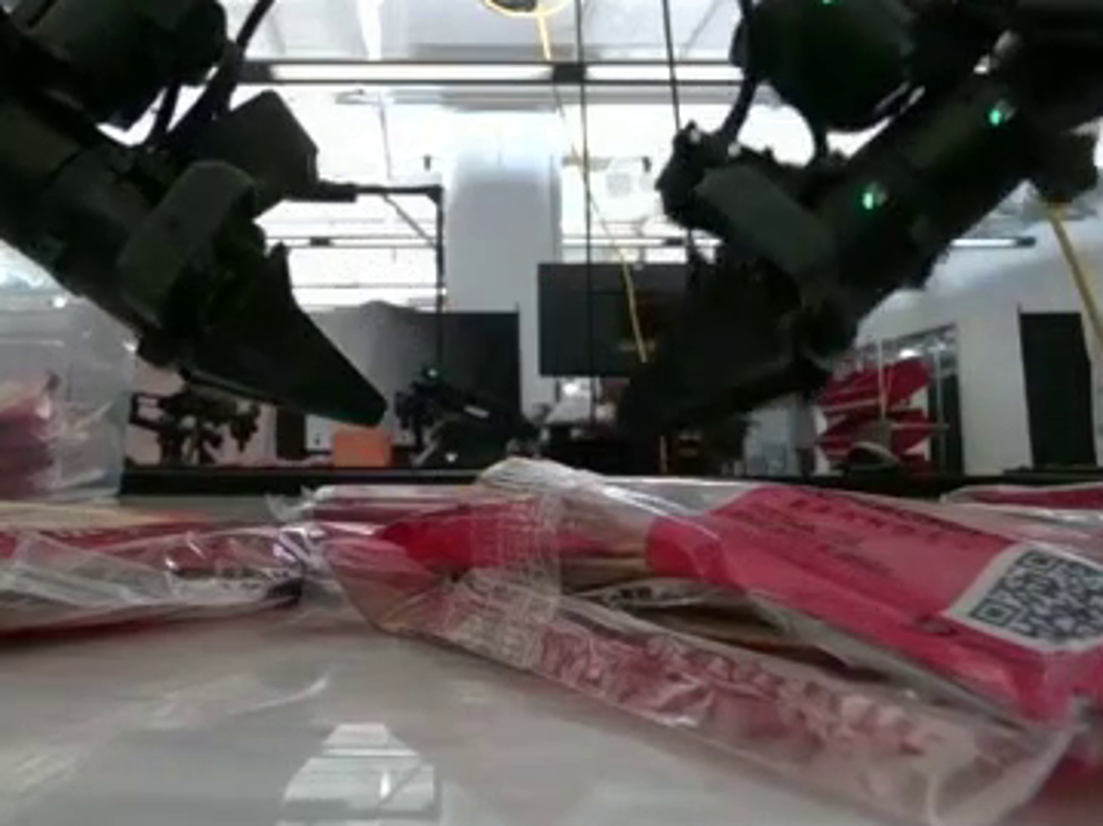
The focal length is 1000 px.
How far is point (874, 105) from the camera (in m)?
0.43
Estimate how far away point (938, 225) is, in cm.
40.9
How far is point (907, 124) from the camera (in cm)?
41.7
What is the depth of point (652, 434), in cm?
45.8
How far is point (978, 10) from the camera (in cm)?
39.9
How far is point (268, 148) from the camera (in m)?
0.40
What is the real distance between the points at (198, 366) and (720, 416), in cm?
23.4
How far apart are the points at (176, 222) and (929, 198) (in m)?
0.30
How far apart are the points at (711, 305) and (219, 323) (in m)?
0.20
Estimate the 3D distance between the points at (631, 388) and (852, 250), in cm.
10.5
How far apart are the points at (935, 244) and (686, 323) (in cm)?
10.4
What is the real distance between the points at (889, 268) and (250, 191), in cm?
26.3
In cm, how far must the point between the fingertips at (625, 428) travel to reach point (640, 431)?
1.6
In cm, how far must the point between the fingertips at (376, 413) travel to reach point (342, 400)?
1.7
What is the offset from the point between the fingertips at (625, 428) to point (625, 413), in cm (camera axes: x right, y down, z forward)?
-0.4, -0.8, -1.9
